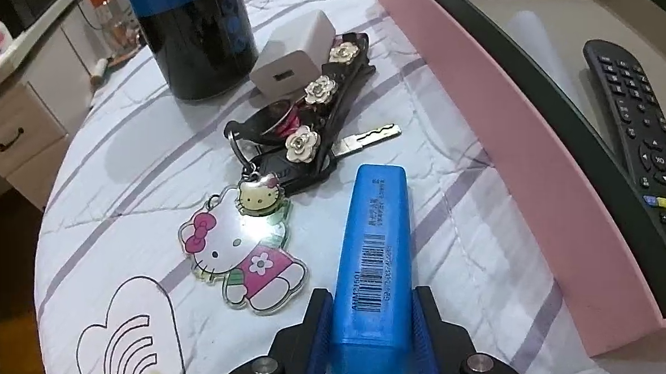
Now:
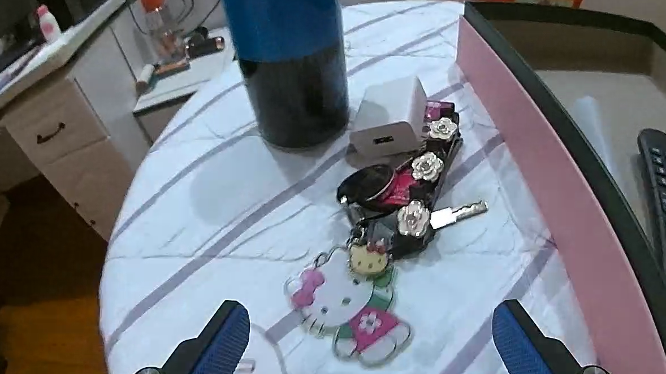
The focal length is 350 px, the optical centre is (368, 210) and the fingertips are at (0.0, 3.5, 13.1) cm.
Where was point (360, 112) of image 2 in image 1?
[263, 53]
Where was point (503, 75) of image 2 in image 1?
out of view
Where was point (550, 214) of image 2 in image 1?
[481, 130]
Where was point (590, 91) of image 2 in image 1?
[528, 9]
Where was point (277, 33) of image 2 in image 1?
out of view
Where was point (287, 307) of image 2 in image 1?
[180, 255]
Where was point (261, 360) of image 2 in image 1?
[154, 314]
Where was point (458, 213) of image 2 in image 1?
[364, 140]
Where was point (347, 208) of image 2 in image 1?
[235, 143]
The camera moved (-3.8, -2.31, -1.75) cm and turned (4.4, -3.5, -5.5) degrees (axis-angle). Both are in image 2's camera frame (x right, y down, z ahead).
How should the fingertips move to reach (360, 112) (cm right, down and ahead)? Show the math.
In image 1: (263, 53)
Lens distortion: too large to triangulate
Depth ≈ 21.5 cm
Right of the camera ≈ -0.5 cm
Down from the camera ≈ -6.2 cm
Offset = (right, down, depth) - fingertips = (-0.5, -6.2, 21.5) - (0.0, 3.5, 13.1) = (-0.5, -9.7, 8.4) cm
Is that point where the fingertips would close? no
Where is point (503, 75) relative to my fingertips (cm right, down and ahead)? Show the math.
In image 1: out of view, so can't triangulate
Depth ≈ 20.3 cm
Right of the camera ≈ 8.7 cm
Down from the camera ≈ -8.8 cm
Offset = (right, down, depth) - fingertips = (8.7, -8.8, 20.3) - (0.0, 3.5, 13.1) = (8.7, -12.3, 7.2) cm
Is that point where the fingertips would close? no
